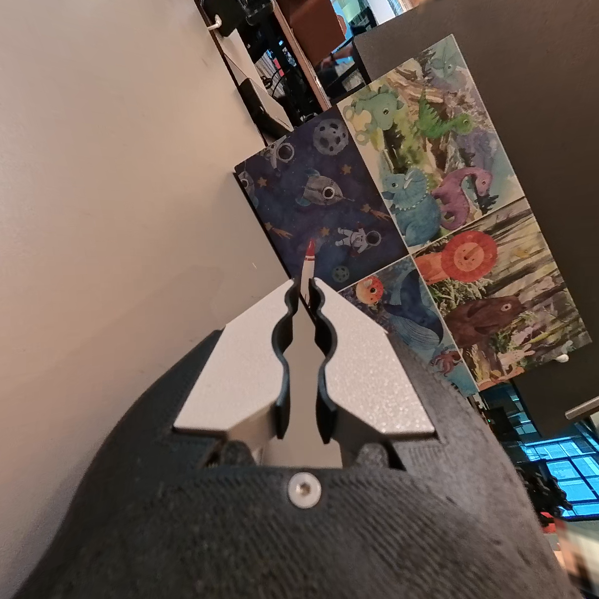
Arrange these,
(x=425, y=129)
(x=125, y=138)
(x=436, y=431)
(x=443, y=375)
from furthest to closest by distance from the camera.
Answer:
(x=443, y=375) → (x=425, y=129) → (x=125, y=138) → (x=436, y=431)

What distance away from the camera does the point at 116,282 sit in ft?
0.386

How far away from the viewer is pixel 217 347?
8.8 centimetres

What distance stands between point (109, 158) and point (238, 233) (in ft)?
0.307

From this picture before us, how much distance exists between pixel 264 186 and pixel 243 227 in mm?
54

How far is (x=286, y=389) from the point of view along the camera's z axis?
74 mm

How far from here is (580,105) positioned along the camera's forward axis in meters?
0.262

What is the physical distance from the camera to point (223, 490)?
4.9 cm

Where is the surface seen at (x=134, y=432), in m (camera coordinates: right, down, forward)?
(-0.039, 0.031, 0.063)

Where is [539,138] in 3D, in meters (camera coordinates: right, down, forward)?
(0.237, -0.159, 0.262)

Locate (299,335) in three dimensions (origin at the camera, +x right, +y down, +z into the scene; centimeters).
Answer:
(0.0, 3.1, 23.3)

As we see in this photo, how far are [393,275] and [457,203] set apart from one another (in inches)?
3.35

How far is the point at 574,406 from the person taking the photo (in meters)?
0.287

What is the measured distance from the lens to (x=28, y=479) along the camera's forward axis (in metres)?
0.073

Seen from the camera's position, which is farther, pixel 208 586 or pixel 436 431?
pixel 436 431

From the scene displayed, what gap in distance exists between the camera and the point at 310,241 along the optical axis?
25.9 centimetres

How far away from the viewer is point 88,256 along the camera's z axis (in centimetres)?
11.3

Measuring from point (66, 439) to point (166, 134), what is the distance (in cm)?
19.8

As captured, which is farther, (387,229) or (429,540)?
(387,229)

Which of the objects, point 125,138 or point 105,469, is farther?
point 125,138

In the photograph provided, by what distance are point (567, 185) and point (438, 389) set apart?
32.9 cm

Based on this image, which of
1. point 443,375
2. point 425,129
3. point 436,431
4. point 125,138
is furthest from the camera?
point 443,375

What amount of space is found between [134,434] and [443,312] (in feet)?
0.859
